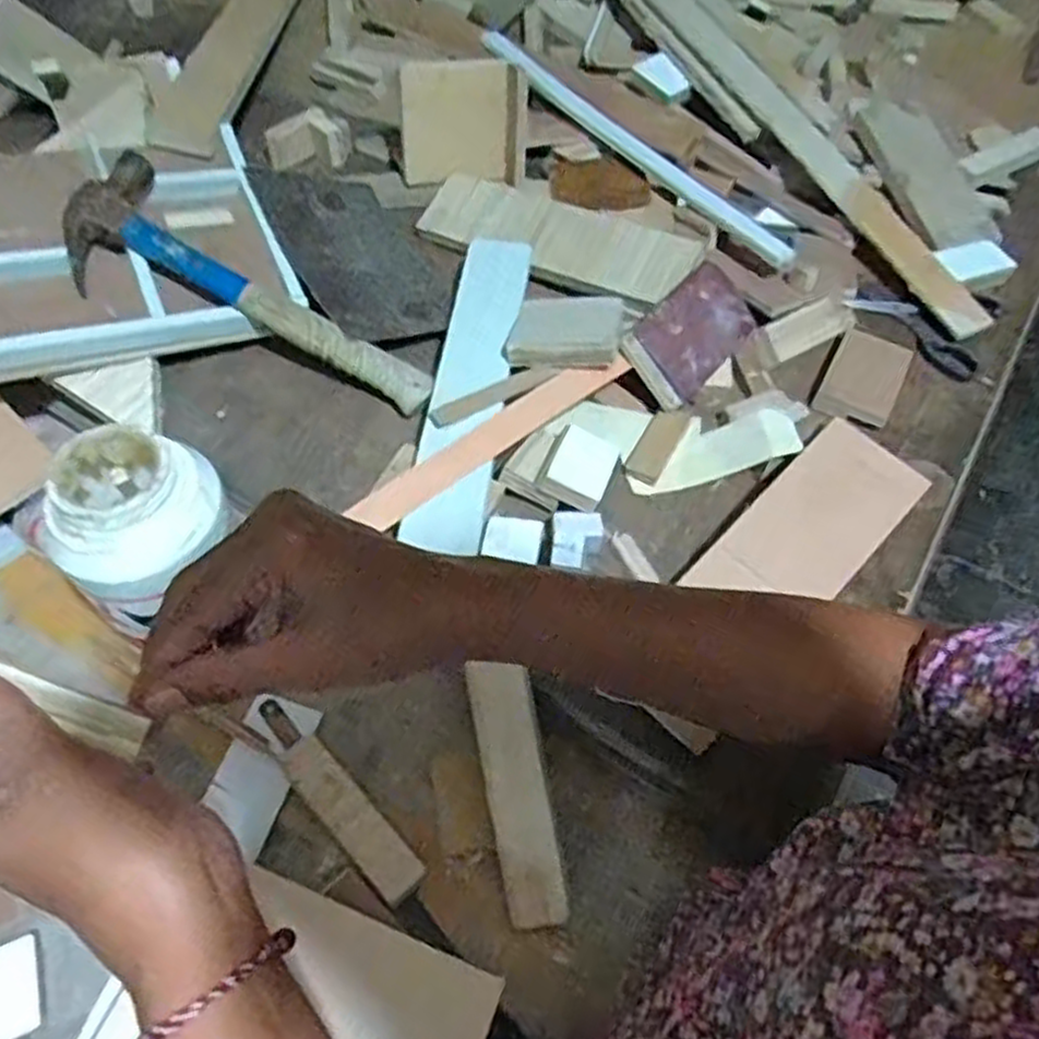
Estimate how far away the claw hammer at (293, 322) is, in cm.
58.3
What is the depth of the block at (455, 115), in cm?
69.9
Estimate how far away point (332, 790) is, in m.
0.468
